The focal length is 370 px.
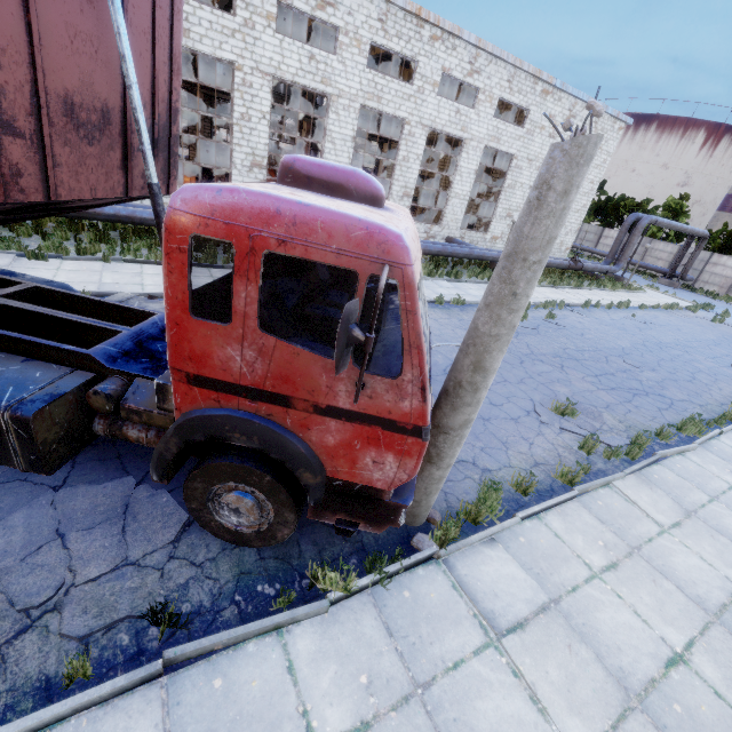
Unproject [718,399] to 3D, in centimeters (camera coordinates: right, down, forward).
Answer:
(1104, 106, 1145)

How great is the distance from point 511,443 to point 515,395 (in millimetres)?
2148

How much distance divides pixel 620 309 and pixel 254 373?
24062mm

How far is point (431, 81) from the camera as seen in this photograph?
19.7 metres

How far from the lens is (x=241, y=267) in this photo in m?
2.63

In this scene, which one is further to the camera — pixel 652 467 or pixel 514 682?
pixel 652 467

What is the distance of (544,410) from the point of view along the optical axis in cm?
854

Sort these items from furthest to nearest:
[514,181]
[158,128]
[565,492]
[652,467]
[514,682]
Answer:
[514,181] > [652,467] > [565,492] > [158,128] > [514,682]

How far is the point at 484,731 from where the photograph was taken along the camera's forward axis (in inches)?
126

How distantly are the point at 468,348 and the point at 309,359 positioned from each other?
1912 millimetres

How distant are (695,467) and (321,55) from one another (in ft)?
68.3

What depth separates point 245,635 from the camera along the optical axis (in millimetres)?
3398

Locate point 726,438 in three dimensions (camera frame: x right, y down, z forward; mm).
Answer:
(9051, 1822, 9180)

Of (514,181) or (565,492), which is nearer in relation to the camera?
(565,492)

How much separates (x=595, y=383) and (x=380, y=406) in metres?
10.0

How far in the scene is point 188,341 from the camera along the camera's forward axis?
296cm

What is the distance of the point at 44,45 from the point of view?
119 inches

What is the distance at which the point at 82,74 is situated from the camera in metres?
3.43

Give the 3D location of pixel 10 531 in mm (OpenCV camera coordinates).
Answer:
(-3739, 1740, 3854)

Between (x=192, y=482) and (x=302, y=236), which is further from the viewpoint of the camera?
(x=192, y=482)

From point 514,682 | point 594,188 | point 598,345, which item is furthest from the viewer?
point 594,188

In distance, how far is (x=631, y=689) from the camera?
3.73 meters

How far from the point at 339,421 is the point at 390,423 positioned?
44cm
